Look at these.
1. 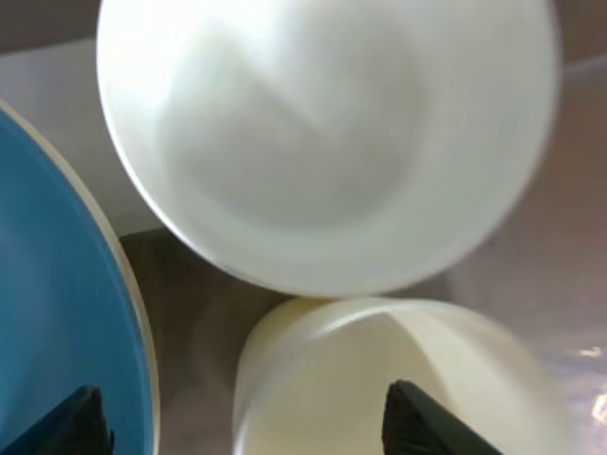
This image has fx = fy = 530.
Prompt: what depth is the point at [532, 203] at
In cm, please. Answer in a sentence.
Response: The camera sees the point at [532, 203] at a depth of 22.8cm.

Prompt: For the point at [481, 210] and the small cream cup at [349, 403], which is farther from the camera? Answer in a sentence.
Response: Ranking the point at [481, 210] and the small cream cup at [349, 403] by depth, the farther comes out as the small cream cup at [349, 403].

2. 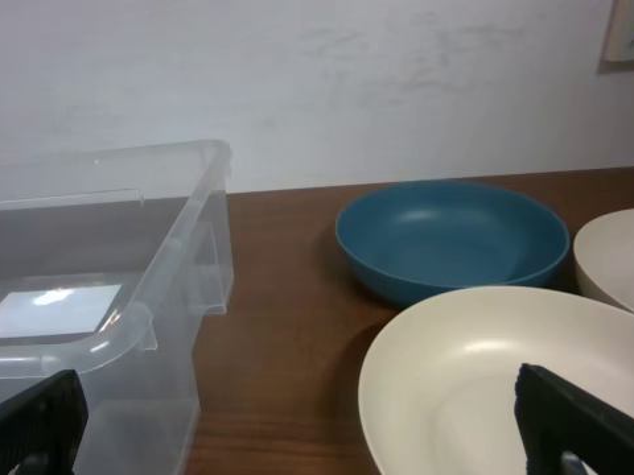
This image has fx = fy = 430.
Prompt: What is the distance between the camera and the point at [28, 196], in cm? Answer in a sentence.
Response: In camera coordinates, the point at [28, 196] has a depth of 40.6cm.

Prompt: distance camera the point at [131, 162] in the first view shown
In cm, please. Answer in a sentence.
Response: The depth at the point at [131, 162] in the first view shown is 13.1cm.

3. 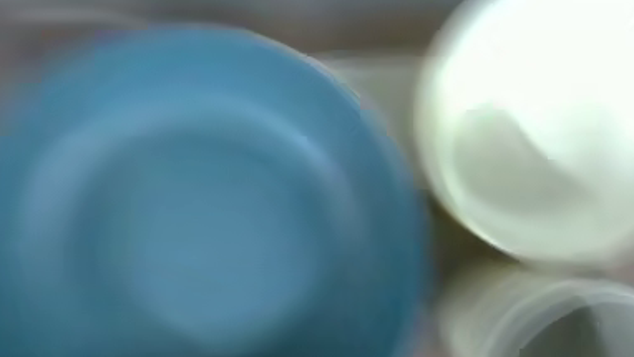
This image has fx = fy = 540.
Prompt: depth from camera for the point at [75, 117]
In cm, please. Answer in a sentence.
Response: Seen from the camera, the point at [75, 117] lies at a depth of 23.8cm.

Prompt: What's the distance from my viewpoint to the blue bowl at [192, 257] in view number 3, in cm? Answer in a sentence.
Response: Seen from the camera, the blue bowl at [192, 257] in view number 3 lies at a depth of 27.7cm.

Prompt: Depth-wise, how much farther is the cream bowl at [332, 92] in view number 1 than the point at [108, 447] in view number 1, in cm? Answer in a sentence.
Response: The front-to-back separation from the point at [108, 447] in view number 1 back to the cream bowl at [332, 92] in view number 1 is 9.2cm.

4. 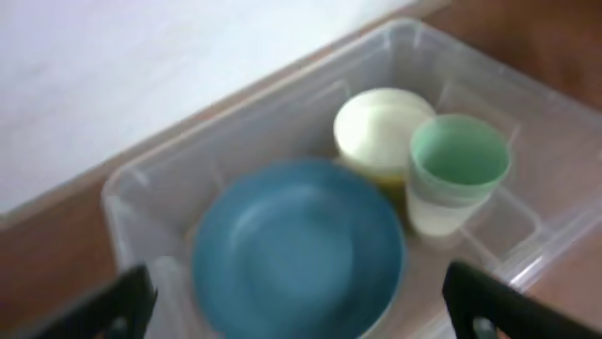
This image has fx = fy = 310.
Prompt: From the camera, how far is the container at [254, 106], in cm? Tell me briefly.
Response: The camera is separated from the container at [254, 106] by 33.1cm.

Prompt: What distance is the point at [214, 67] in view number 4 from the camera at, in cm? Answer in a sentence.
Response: The picture puts the point at [214, 67] in view number 4 at a depth of 50.5cm.

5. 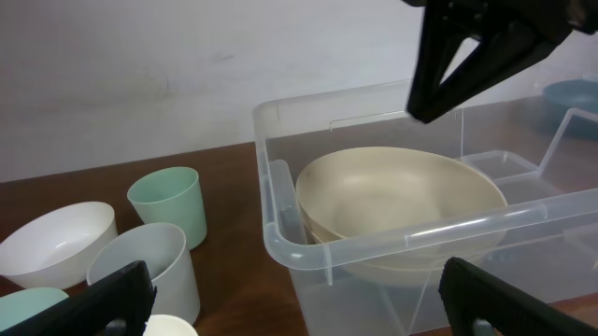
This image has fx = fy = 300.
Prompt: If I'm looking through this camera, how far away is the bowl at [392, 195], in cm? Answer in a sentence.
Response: The camera sees the bowl at [392, 195] at a depth of 36.8cm.

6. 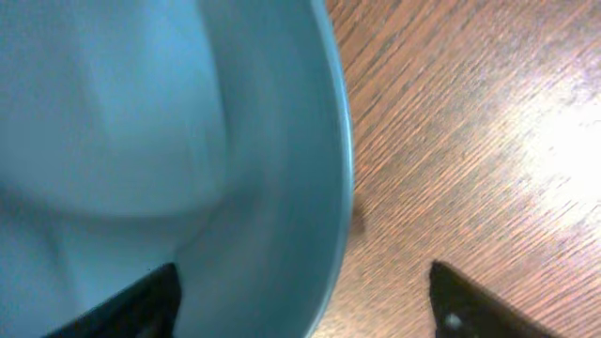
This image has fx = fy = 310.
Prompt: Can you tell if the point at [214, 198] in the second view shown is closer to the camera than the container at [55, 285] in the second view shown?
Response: Yes

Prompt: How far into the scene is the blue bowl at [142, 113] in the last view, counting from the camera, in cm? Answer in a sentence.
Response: Seen from the camera, the blue bowl at [142, 113] in the last view lies at a depth of 11.5cm.

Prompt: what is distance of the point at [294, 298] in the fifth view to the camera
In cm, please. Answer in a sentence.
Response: Seen from the camera, the point at [294, 298] in the fifth view lies at a depth of 28.9cm.

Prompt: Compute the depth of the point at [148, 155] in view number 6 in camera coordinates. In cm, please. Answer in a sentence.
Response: The point at [148, 155] in view number 6 has a depth from the camera of 12.0cm.

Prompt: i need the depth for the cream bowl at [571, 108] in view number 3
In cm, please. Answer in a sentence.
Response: The distance from the camera to the cream bowl at [571, 108] in view number 3 is 27.5cm.

